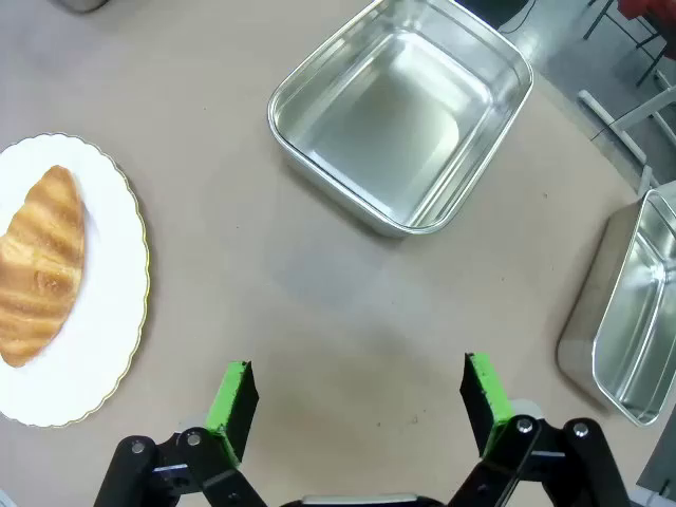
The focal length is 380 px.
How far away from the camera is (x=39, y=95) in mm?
244

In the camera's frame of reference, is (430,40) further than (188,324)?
Yes

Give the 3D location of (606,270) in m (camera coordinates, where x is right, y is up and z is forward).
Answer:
(0.214, -0.008, 0.253)

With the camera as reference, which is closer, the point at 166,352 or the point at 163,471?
the point at 163,471

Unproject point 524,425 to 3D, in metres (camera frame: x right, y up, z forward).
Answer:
(0.050, -0.044, 0.088)

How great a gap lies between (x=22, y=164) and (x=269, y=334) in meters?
0.245

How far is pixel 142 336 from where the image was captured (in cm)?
23.5

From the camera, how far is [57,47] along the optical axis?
251mm

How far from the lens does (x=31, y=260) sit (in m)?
0.188

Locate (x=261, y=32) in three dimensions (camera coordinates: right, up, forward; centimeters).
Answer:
(-6.4, 19.0, 27.4)

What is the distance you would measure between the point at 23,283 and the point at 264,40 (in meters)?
0.257

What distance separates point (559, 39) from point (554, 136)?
174.1cm

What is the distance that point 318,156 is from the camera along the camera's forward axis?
262 millimetres

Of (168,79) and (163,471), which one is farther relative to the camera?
(168,79)

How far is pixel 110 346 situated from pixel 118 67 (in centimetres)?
22.7

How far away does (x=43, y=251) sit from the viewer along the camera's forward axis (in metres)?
0.196

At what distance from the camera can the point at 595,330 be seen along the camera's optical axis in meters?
0.226

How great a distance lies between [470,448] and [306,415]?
127 millimetres

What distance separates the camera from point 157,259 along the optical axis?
0.243 m

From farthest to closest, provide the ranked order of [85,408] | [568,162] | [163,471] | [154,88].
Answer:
1. [568,162]
2. [154,88]
3. [85,408]
4. [163,471]

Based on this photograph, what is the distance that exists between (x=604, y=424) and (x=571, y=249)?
16.9 centimetres

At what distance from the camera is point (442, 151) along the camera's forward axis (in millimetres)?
272

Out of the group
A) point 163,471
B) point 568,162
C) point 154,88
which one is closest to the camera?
point 163,471
